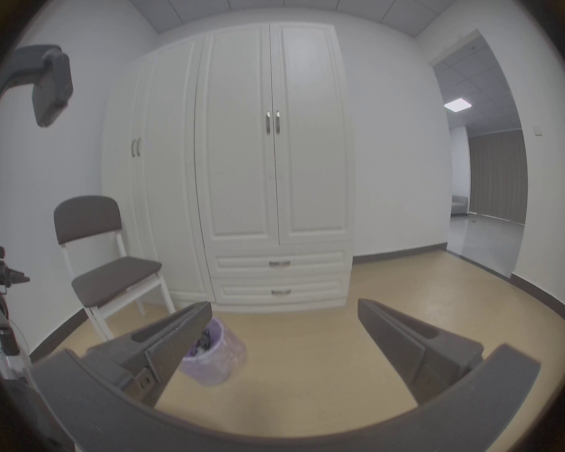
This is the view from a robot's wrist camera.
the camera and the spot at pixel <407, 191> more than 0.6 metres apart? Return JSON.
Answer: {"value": true}
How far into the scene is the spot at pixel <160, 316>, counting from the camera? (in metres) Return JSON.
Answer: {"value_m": 0.786}
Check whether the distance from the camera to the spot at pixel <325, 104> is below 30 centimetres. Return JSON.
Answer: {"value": false}
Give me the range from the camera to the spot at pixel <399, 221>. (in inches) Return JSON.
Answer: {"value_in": 53.9}
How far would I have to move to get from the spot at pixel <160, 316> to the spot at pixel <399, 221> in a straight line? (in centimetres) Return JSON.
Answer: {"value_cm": 213.9}
